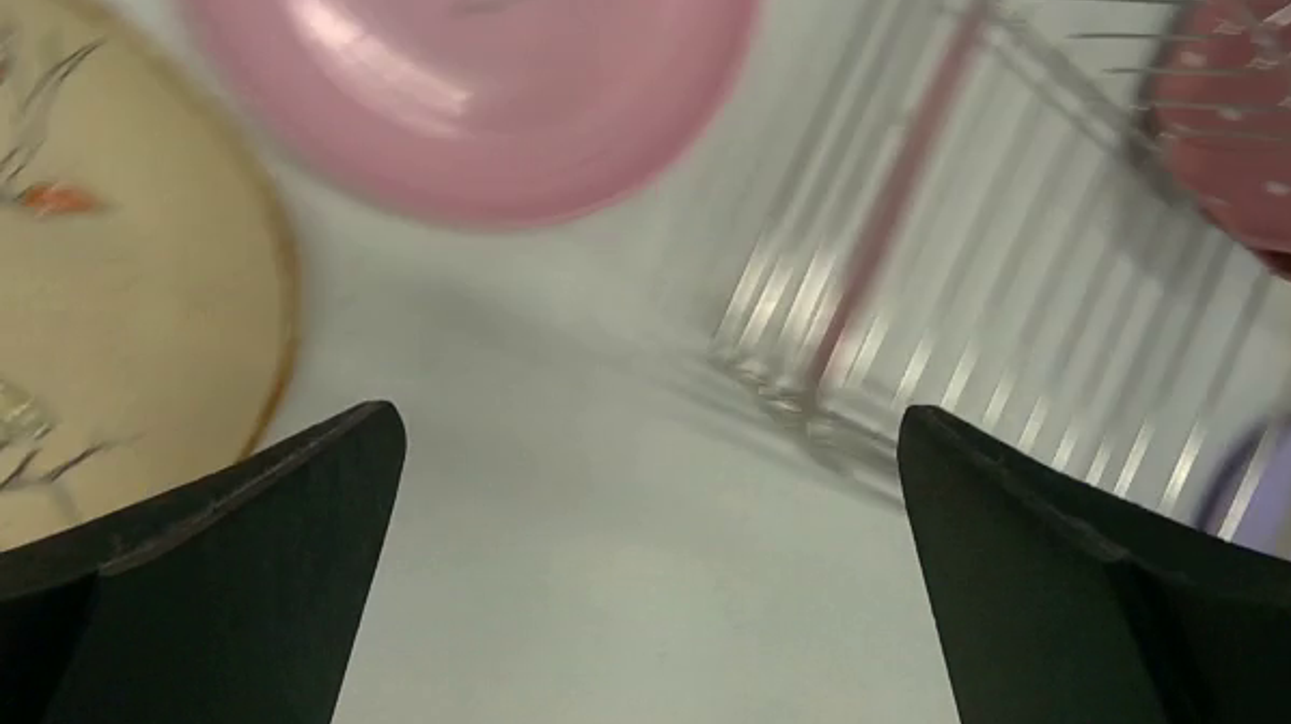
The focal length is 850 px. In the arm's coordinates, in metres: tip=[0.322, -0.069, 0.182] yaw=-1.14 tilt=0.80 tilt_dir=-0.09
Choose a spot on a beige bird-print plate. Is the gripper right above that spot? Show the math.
Beige bird-print plate: at (145, 244)
Spot straight below the gripper: (451, 285)
Offset right in the image ≈ -0.089 m
Offset up in the image ≈ 0.020 m
Image right, in the arm's axes = (cos(yaw), sin(yaw)) = (cos(-1.14), sin(-1.14)) = (0.418, -0.909)
Image up, in the arm's axes = (-sin(yaw), cos(yaw)) = (0.909, 0.418)
Move = offset right * image right + offset up * image up = -0.089 * (0.418, -0.909) + 0.020 * (0.909, 0.418) = (-0.019, 0.089) m
Target = tip + move = (0.322, -0.069) + (-0.019, 0.089) = (0.303, 0.020) m
Distance to move = sqrt((-0.019)^2 + 0.089^2) = 0.091 m
Lined up (within 0.02 m)? 0.091 >= 0.02, so no
